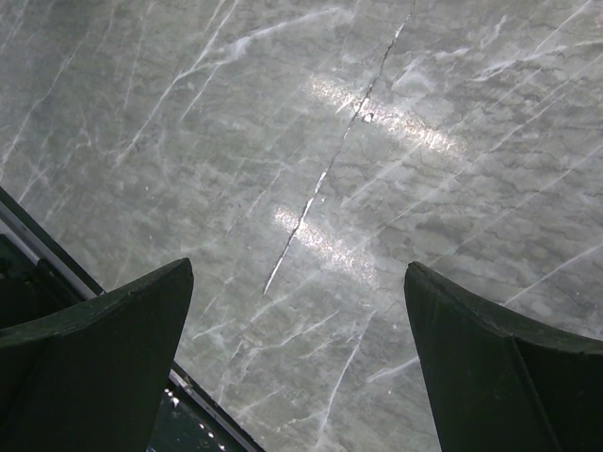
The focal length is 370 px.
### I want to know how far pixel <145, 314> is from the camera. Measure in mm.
Roughly 109 millimeters from the viewpoint.

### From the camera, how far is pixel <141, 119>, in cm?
About 33.4 centimeters.

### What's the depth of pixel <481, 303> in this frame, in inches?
Pixel <481, 303> sits about 3.9 inches away.

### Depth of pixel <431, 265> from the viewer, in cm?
Approximately 22.8 centimeters.

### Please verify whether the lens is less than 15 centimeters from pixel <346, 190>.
No

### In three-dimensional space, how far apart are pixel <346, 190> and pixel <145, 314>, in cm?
My estimate is 16.7 centimeters.

